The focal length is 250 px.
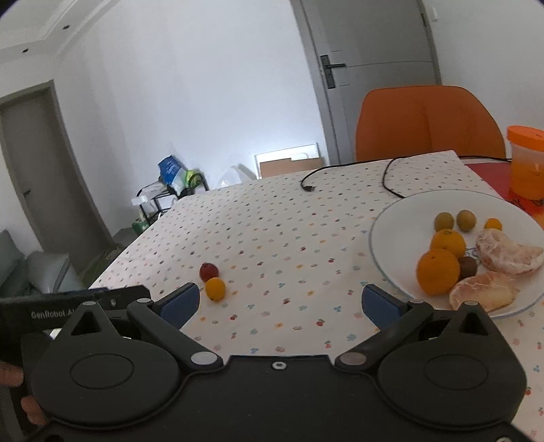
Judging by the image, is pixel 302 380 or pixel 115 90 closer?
pixel 302 380

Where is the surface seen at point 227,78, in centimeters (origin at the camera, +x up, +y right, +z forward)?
(104.0, -36.8, 155.8)

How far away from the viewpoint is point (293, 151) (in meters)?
1.74

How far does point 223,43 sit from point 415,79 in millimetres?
1321

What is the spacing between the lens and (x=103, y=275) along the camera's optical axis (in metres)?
0.39

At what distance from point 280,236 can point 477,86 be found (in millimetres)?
1313

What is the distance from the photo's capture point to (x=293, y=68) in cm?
145.0

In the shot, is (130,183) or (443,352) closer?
(443,352)

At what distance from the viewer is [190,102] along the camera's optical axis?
5.541 feet

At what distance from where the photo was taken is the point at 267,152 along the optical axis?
1794 mm

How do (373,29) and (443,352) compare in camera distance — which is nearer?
(443,352)

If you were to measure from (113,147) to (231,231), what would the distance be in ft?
7.67

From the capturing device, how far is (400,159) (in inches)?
19.59

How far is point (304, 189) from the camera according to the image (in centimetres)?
48.7

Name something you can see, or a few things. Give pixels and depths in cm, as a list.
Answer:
- white plate [390, 237]: 25.2 cm

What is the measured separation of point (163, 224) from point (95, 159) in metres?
2.40

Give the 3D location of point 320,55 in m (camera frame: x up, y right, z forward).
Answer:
(1.089, 0.263, 1.354)

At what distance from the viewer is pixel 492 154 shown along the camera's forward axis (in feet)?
1.66
